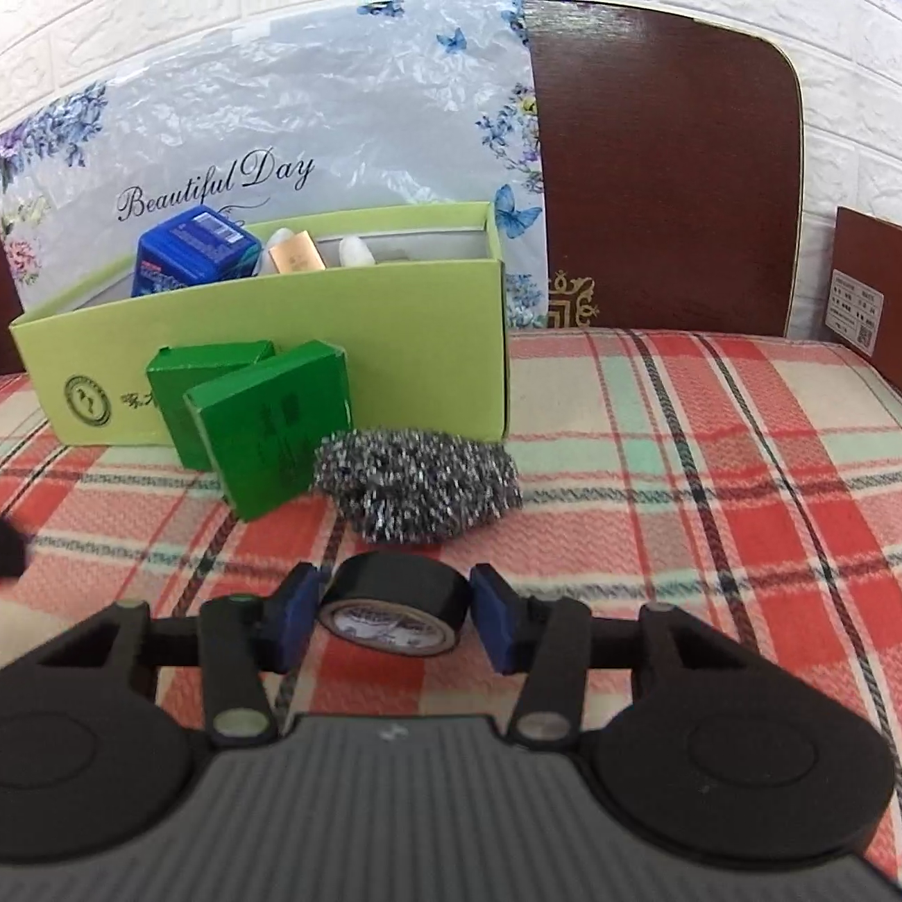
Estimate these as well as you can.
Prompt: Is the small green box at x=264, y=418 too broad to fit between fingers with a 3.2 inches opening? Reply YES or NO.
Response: NO.

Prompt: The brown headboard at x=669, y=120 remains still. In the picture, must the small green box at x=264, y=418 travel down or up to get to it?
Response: Up.

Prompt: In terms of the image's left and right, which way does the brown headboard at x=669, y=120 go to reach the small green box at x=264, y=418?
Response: Left.

